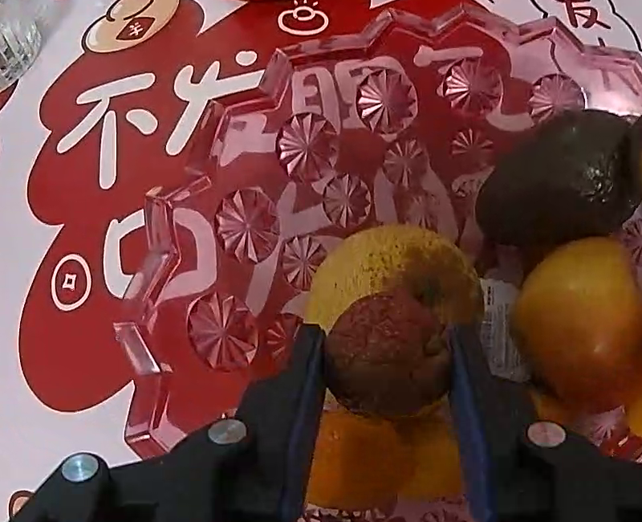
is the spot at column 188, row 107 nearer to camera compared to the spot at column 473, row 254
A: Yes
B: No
B
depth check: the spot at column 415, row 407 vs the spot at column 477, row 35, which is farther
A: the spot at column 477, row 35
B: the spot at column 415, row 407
A
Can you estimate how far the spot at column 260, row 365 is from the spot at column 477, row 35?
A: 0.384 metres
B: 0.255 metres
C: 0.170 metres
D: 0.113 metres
C
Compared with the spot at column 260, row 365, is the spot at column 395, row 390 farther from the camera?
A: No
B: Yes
A
